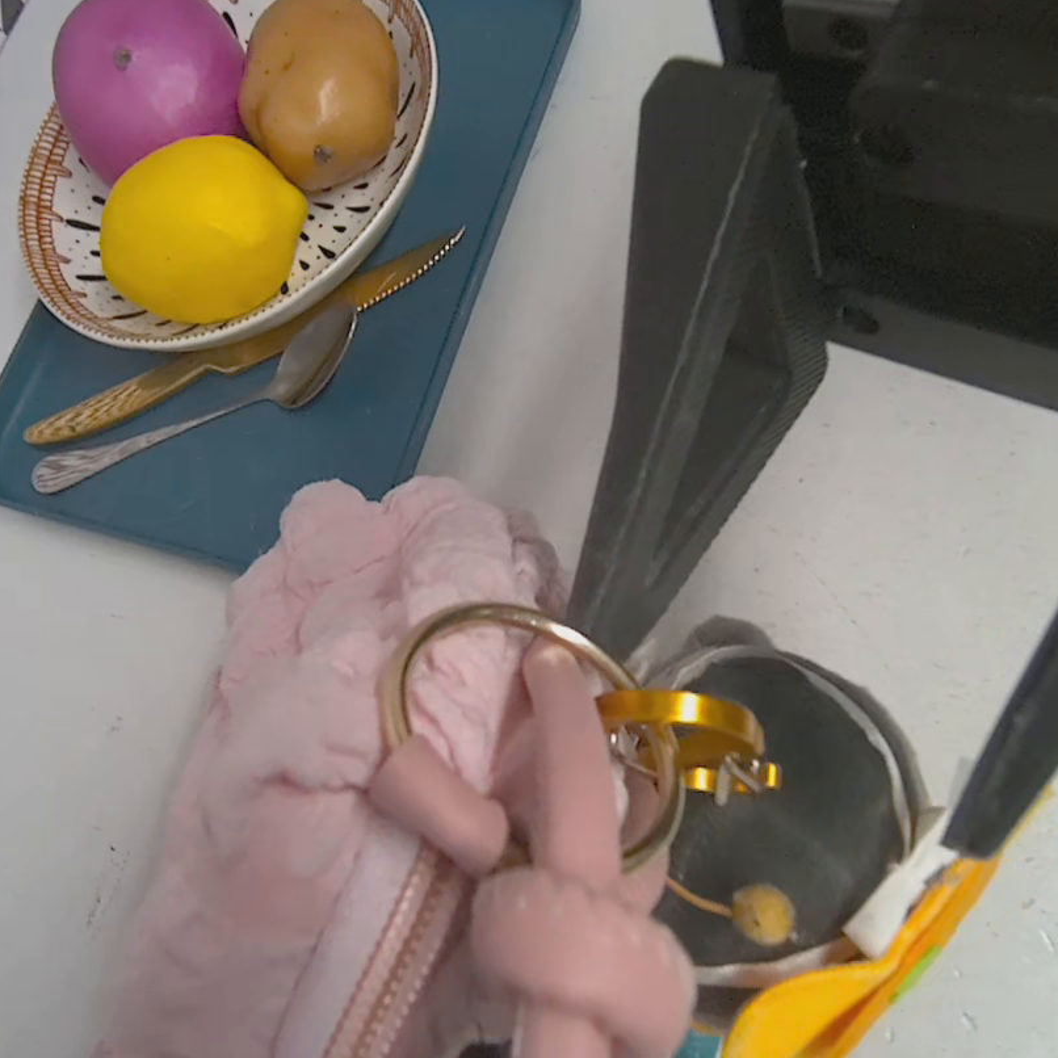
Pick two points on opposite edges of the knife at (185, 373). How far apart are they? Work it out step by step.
Actual size ≈ 19.6 cm
Edge pixels: (32, 443), (440, 259)
Size in the image = √((440 − 32)² + (443 − 259)²) = 448 px
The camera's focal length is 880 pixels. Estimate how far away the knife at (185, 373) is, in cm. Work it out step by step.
Distance from the camera = focal length × actual size / size in the image = 880 × 19.6 / 448 = 38.5 cm
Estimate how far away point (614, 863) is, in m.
0.085
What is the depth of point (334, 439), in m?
0.350
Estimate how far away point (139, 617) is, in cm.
35.5
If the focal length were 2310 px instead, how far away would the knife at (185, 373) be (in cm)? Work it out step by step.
Distance from the camera = focal length × actual size / size in the image = 2310 × 19.6 / 448 = 101.1 cm
